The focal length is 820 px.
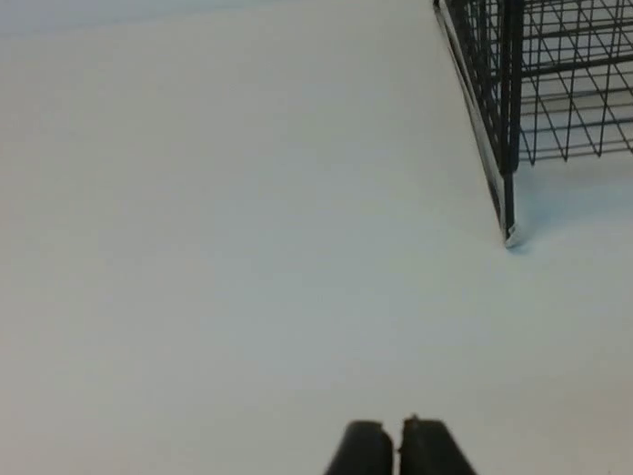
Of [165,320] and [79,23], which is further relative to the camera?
[79,23]

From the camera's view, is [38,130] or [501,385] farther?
[38,130]

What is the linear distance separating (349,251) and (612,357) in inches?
4.57

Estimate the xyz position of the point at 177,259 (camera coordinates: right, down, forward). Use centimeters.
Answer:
(-5.9, 1.0, 35.6)

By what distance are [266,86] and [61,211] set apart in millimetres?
136

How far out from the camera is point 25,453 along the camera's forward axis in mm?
285

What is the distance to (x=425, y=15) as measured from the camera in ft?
1.687

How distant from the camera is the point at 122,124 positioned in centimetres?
45.2

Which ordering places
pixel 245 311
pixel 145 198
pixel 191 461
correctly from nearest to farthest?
pixel 191 461 < pixel 245 311 < pixel 145 198

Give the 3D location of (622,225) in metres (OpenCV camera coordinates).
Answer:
(0.127, -0.005, 0.335)

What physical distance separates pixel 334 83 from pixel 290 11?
0.103m

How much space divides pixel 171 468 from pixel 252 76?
0.266 meters

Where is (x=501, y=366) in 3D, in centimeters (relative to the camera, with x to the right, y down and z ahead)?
(6.5, 4.6, 28.5)

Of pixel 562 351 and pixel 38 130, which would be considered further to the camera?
pixel 38 130

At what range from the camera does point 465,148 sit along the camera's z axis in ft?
1.295

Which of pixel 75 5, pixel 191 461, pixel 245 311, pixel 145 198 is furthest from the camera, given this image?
pixel 75 5

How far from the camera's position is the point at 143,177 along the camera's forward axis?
40.9 cm

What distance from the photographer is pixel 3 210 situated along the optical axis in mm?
402

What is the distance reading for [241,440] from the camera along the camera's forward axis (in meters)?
0.276

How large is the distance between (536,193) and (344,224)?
86 mm

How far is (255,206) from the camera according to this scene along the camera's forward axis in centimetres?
37.9

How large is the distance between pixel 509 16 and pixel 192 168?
190 millimetres

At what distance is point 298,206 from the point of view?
37.5 centimetres
